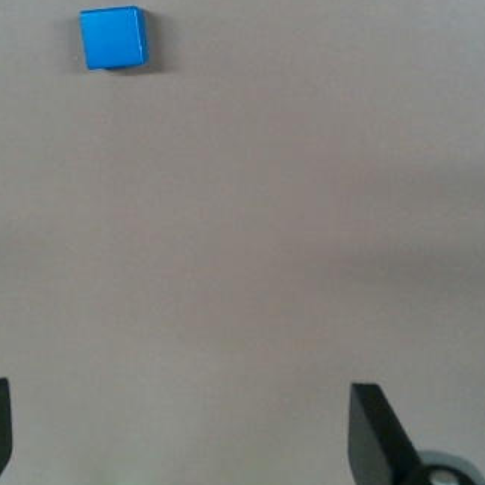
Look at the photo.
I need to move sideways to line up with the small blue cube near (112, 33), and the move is 8 cm to the left.
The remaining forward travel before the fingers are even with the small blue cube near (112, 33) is 35 cm.
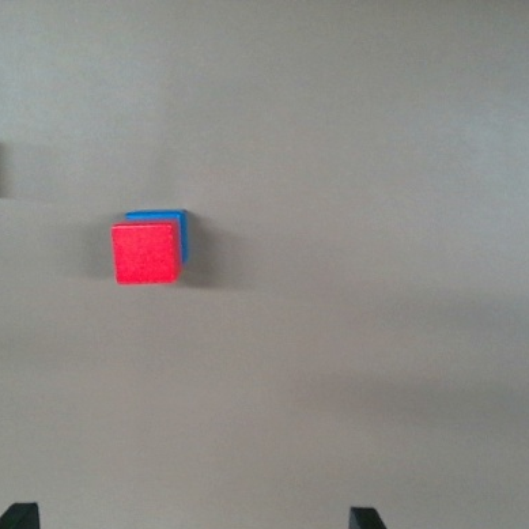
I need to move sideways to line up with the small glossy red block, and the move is 6 cm to the left.
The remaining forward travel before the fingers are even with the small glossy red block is 27 cm.
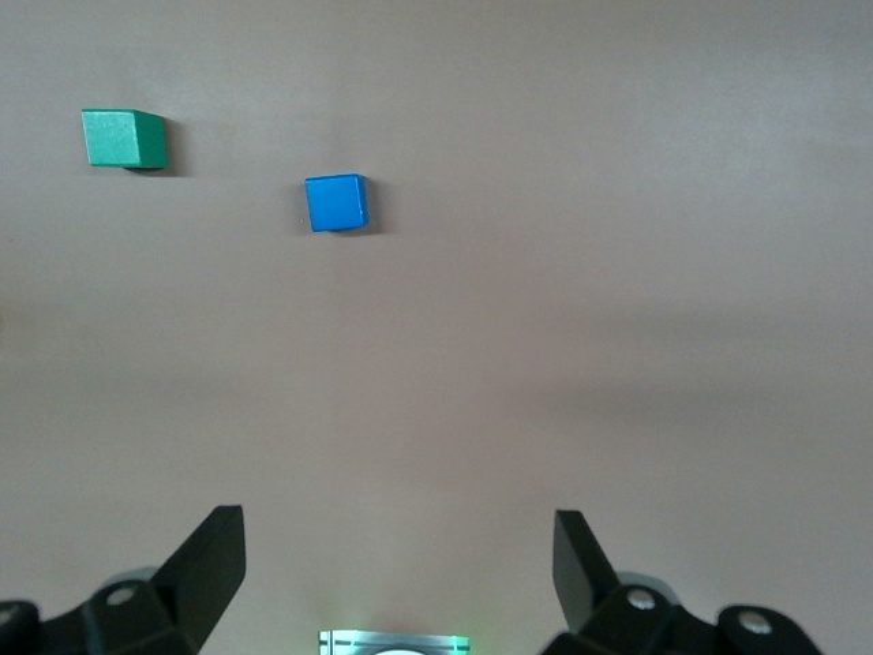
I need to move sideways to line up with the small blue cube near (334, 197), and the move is 8 cm to the left.
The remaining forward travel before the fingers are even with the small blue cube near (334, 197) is 35 cm.
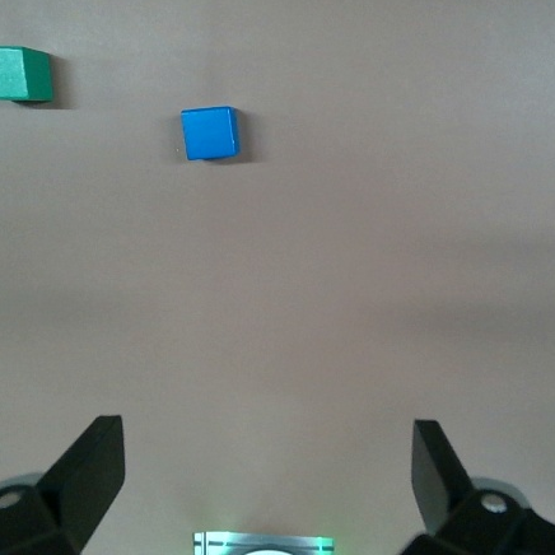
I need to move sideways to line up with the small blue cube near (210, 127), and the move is 8 cm to the left.
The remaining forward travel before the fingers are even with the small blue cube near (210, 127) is 35 cm.
